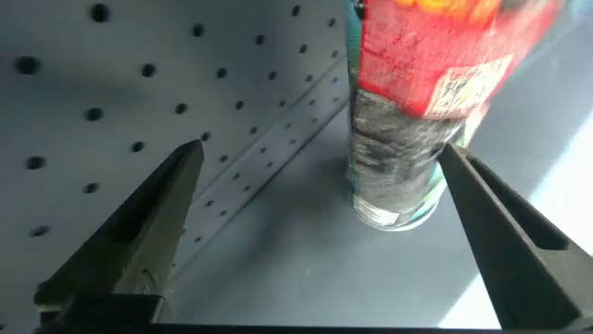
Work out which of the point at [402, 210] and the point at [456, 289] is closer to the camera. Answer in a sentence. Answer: Of the point at [402, 210] and the point at [456, 289], the one in front from the camera's view is the point at [402, 210].
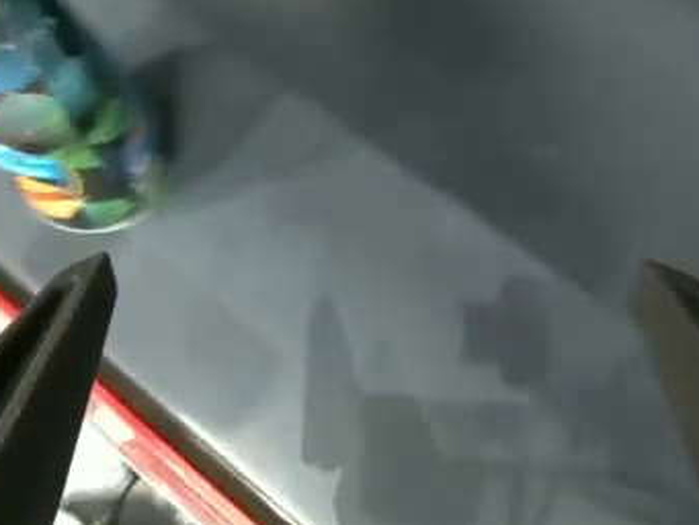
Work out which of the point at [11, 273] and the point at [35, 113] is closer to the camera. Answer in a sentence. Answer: Of the point at [11, 273] and the point at [35, 113], the one in front from the camera's view is the point at [35, 113].
